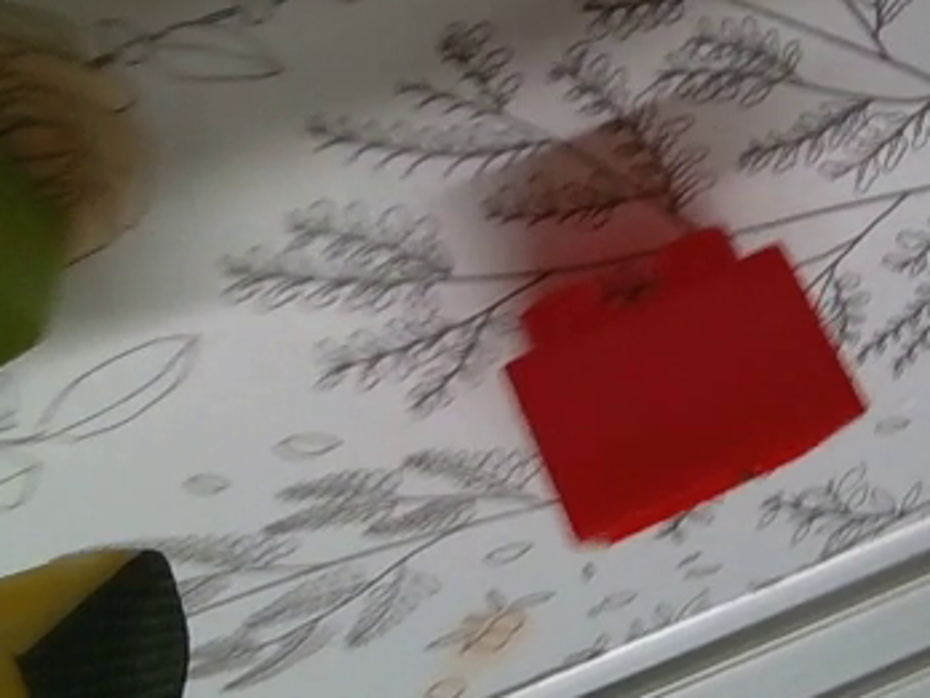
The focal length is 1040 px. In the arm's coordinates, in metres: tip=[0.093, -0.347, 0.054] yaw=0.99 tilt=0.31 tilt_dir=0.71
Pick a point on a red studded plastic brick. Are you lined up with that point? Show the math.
Red studded plastic brick: pixel (677, 378)
Where the gripper would land: (559, 517)
Gap right in the picture ~ 0.013 m
Gap up in the picture ~ 0.012 m
Picture right, in the arm's axes = (cos(yaw), sin(yaw)) = (cos(0.99), sin(0.99)) = (0.549, 0.836)
Picture up, in the arm's axes = (-sin(yaw), cos(yaw)) = (-0.836, 0.549)
Move = gap right * picture right + gap up * picture up = 0.013 * (0.549, 0.836) + 0.012 * (-0.836, 0.549) = (-0.003, 0.017) m
Target = tip + move = (0.093, -0.347) + (-0.003, 0.017) = (0.090, -0.330) m
Length of the move = sqrt((-0.003)**2 + 0.017**2) = 0.017 m
Lined up (within 0.02 m)? 0.017 < 0.02, so yes
